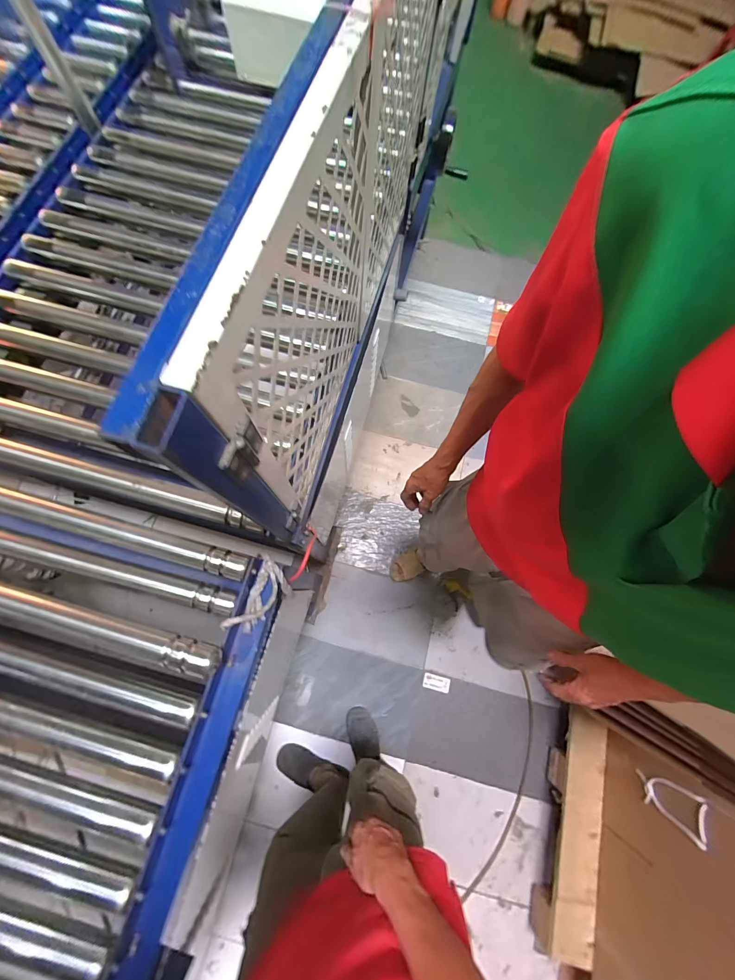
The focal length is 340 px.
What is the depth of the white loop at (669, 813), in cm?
91.2
